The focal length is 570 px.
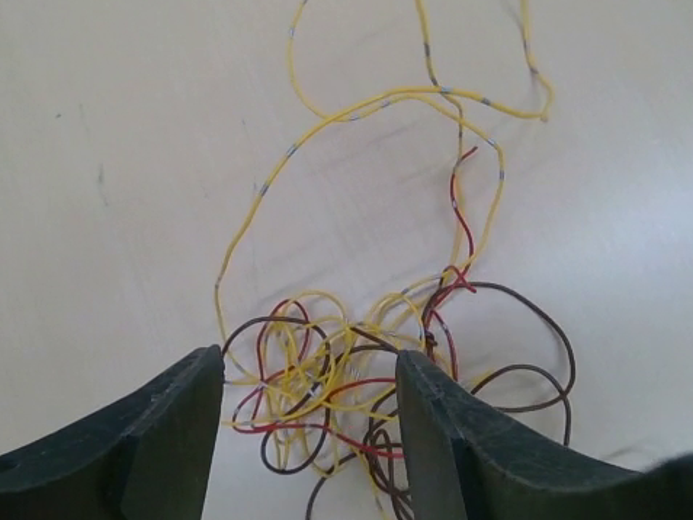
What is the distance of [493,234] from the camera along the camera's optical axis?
0.791 ft

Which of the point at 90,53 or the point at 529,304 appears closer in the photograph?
the point at 529,304

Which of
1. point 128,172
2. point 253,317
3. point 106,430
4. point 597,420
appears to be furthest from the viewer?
point 128,172

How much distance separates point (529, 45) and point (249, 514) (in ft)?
0.773

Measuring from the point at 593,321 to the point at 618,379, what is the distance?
2.4 cm

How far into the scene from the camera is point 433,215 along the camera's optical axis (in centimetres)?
24.7

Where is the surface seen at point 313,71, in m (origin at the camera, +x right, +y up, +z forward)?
(-0.016, 0.086, 0.267)

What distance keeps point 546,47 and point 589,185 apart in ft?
0.209

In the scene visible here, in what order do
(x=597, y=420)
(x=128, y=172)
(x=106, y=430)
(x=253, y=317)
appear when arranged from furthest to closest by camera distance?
1. (x=128, y=172)
2. (x=253, y=317)
3. (x=597, y=420)
4. (x=106, y=430)

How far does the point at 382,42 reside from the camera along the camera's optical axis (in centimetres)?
26.4

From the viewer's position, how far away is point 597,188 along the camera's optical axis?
23.8cm

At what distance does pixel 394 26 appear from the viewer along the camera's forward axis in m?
0.265

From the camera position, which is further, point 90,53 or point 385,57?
point 90,53

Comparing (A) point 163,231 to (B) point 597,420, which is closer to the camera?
(B) point 597,420

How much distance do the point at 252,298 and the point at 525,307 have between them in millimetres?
117

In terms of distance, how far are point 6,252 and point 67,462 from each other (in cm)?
24.5

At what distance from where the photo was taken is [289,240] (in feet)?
0.835

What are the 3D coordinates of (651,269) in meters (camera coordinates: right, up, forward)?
(0.122, -0.004, 0.229)

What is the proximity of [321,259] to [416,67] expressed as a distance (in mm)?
95

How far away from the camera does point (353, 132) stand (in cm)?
25.9

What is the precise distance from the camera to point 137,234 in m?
0.267

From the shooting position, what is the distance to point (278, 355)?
246 mm

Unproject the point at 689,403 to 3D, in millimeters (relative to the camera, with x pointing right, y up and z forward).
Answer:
(132, -55, 218)
